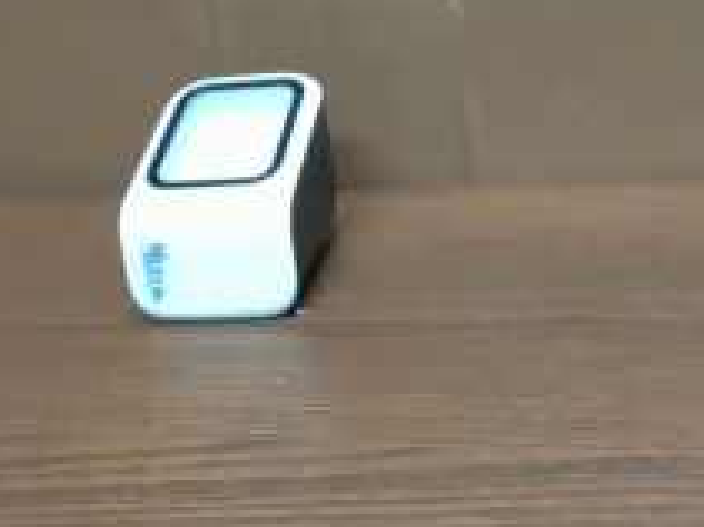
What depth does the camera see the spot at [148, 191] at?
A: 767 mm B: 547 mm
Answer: B
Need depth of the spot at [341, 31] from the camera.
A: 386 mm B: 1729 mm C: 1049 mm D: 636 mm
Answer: D
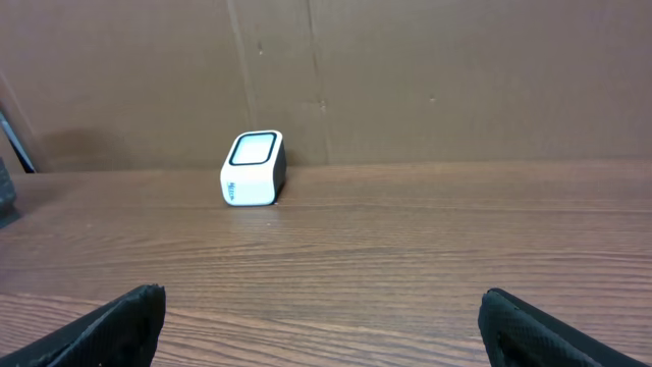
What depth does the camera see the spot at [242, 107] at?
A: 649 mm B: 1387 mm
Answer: A
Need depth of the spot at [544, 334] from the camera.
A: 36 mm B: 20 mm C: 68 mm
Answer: C
